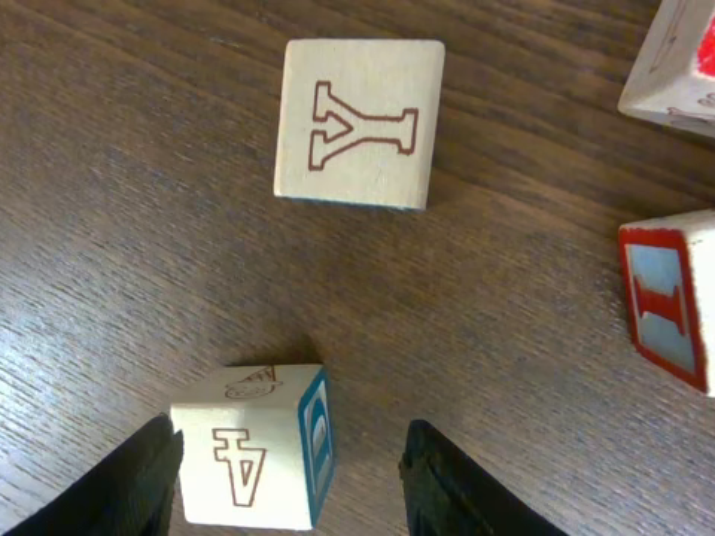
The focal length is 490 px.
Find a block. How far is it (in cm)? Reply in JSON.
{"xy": [359, 82], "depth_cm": 9.1}
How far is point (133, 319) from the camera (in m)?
0.144
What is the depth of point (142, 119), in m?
0.137
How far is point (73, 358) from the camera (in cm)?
15.1
